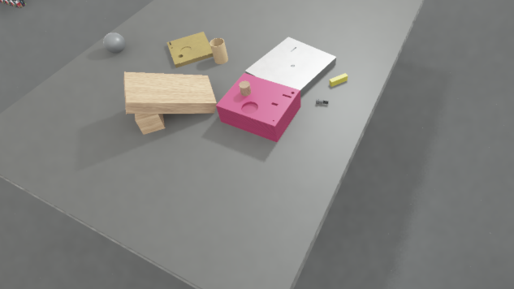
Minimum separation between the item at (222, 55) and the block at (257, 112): 0.156 m
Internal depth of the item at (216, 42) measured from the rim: 0.067 m
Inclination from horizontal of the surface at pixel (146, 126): 90 deg
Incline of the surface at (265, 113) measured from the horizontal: 0 deg
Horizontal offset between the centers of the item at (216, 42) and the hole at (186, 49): 0.132 m
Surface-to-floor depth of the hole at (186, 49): 0.003 m
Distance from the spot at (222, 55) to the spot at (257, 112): 0.320 m
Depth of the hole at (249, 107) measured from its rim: 0.008 m
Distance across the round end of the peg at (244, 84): 0.028 m
